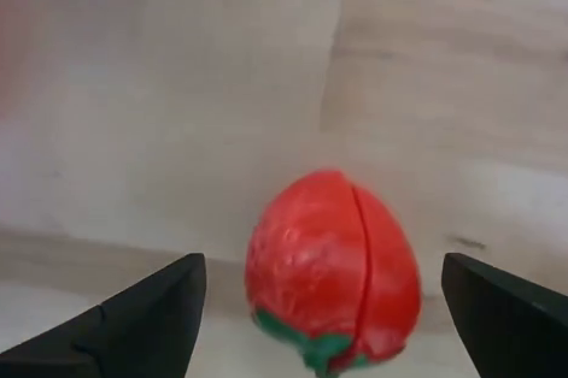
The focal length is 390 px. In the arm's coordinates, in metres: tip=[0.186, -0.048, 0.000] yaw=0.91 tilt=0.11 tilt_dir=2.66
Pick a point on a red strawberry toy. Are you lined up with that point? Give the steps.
Red strawberry toy: pixel (334, 277)
Where the gripper would land: (336, 270)
Gap right in the image ≈ -0.002 m
Gap up in the image ≈ 0.009 m
Image right, in the arm's axes = (cos(yaw), sin(yaw)) = (cos(0.91), sin(0.91)) = (0.614, 0.790)
Image up, in the arm's axes = (-sin(yaw), cos(yaw)) = (-0.790, 0.614)
Move = gap right · image right + gap up · image up = -0.002 · (0.614, 0.790) + 0.009 · (-0.790, 0.614) = (-0.008, 0.004) m
Target = tip + move = (0.186, -0.048) + (-0.008, 0.004) = (0.178, -0.044) m
Distance to move = √((-0.008)² + 0.004²) = 0.009 m
Lined up (within 0.02 m)? 0.009 < 0.02, so yes
